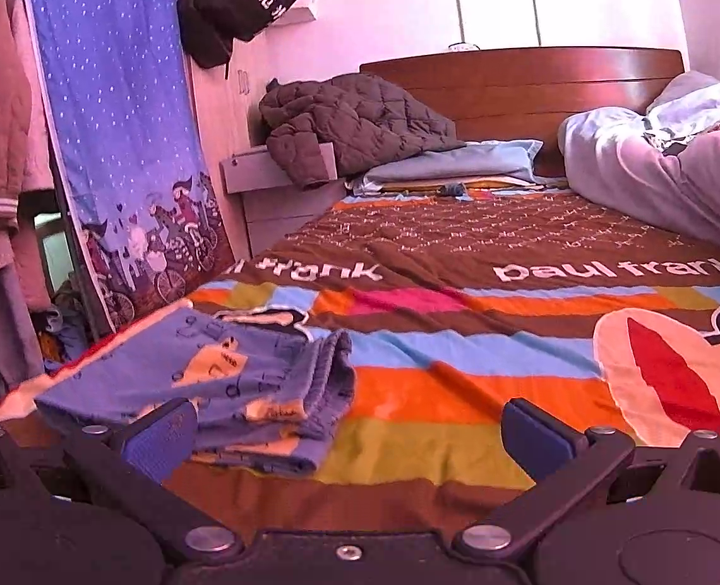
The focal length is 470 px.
> How far away does the spot at x=403, y=26 sit from the point where this was shot (m)? No need to be exact. Answer in a sentence.
The camera is 1.88 m from the spot at x=403, y=26.
> How far away does the spot at x=654, y=111 sit from the point where this was shot (m)? No need to be exact. Answer in a sentence.
The camera is 1.25 m from the spot at x=654, y=111.
> How far away does the spot at x=221, y=426 sit from the point where this was shot (m)? No need to be exact. Answer in a sentence.
The camera is 0.29 m from the spot at x=221, y=426.
> How far away does the spot at x=534, y=369 sit from the point where this was shot (m)? No need to be exact. Answer in a sentence.
The camera is 0.40 m from the spot at x=534, y=369.
> How far away does the spot at x=715, y=386 sit from the point where this was shot (m)? No need to be exact. Answer in a sentence.
The camera is 0.31 m from the spot at x=715, y=386.
> How far away does the spot at x=28, y=314 sit from the point where this was shot (m)? No need to be exact. Answer in a sentence.
The camera is 0.85 m from the spot at x=28, y=314.
> More than 0.6 m between the camera and the spot at x=73, y=313? Answer yes or no.
yes
